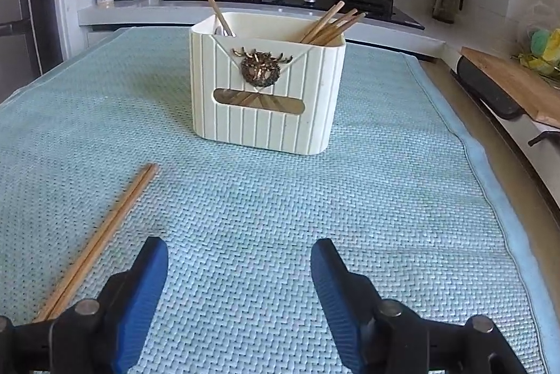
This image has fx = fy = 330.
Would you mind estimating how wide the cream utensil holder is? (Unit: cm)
It's about 15.1 centimetres across.

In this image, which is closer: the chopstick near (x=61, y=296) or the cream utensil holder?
Looks like the chopstick.

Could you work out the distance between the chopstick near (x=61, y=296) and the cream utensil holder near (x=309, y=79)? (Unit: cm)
Around 28.2 centimetres.

